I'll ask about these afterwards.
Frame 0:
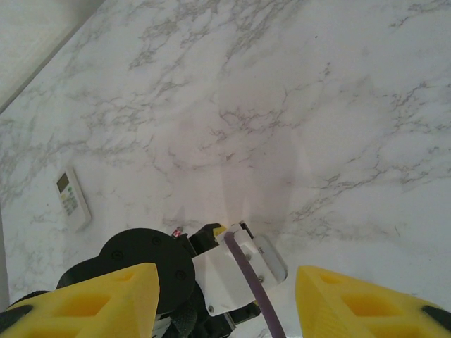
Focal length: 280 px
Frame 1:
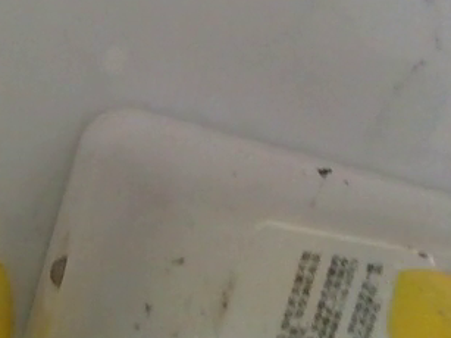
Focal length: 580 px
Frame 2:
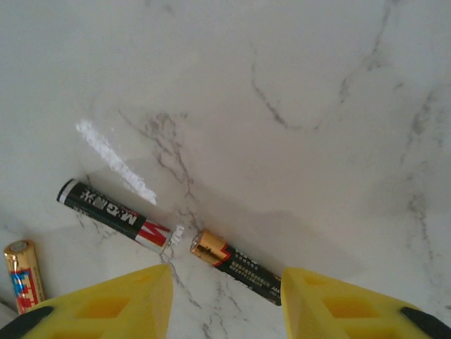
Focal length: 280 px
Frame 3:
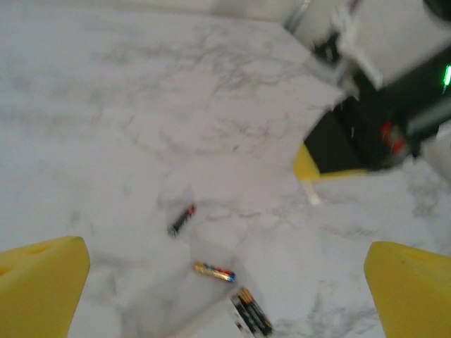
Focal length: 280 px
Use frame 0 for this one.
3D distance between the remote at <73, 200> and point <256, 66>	0.409 metres.
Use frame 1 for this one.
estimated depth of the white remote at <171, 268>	0.088 metres.
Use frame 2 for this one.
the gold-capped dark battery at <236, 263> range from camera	0.105 metres.
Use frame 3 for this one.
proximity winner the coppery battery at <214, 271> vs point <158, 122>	The coppery battery at <214, 271>.
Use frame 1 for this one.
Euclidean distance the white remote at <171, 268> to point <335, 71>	0.052 metres.
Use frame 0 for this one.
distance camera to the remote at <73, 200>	0.516 metres.
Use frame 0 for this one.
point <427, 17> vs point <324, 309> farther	Point <427, 17>.
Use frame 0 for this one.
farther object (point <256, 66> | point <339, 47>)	Point <256, 66>.
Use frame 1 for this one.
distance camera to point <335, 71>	0.114 metres.
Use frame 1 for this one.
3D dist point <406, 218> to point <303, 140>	0.024 metres.
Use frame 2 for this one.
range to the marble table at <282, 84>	0.088 metres.
